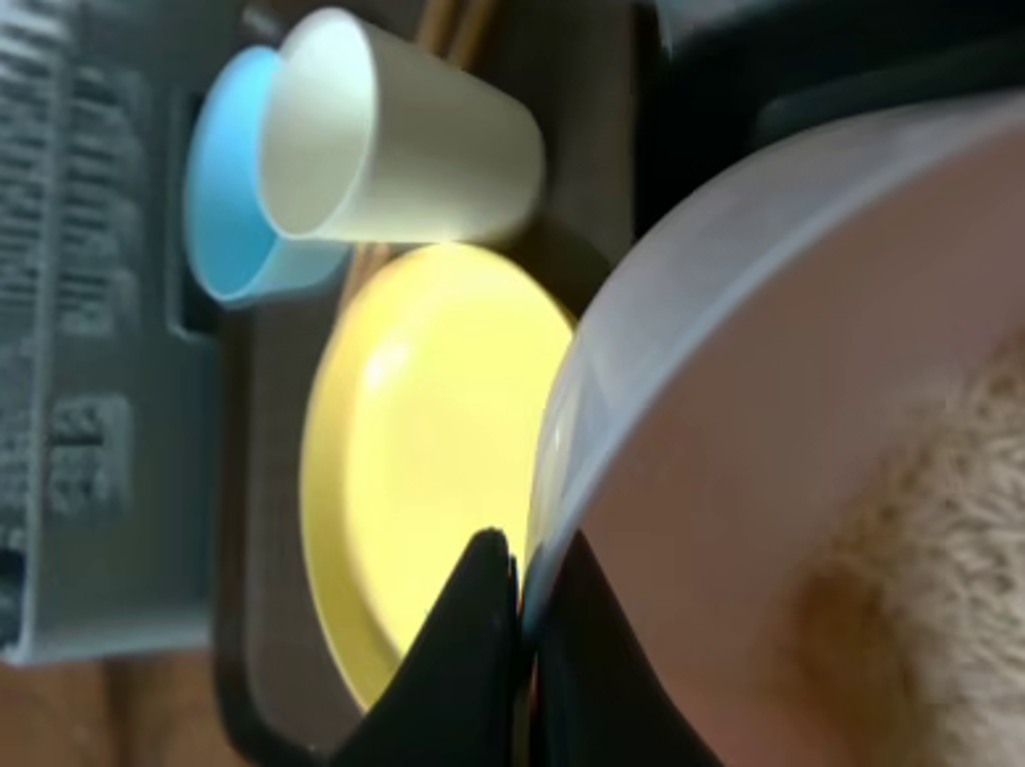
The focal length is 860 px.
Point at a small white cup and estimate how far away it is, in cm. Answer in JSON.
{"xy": [399, 146], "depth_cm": 26.0}
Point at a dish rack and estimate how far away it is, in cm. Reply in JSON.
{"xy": [54, 423], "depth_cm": 43.5}
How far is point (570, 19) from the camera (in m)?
0.312
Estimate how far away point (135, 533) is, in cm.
45.0
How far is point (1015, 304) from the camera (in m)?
0.134
